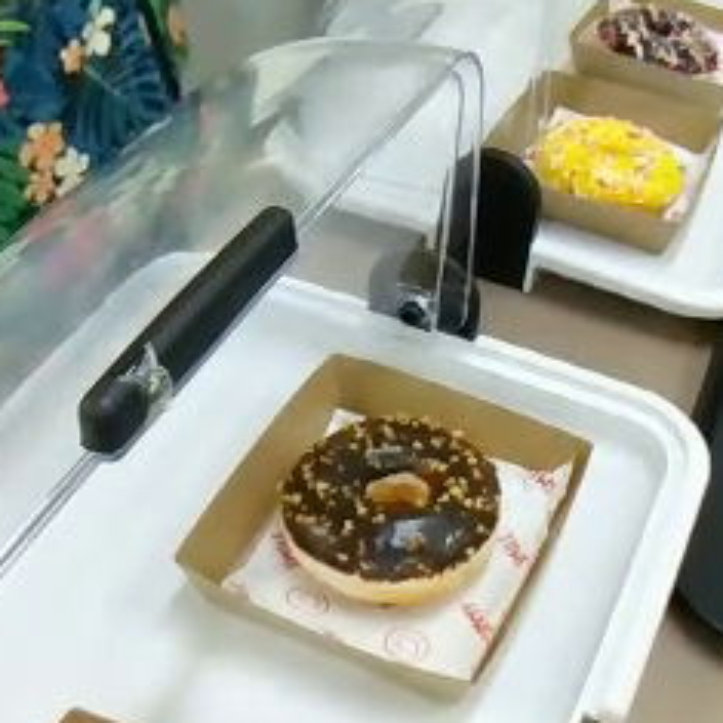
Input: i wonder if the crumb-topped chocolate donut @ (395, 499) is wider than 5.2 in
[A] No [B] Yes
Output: [A]
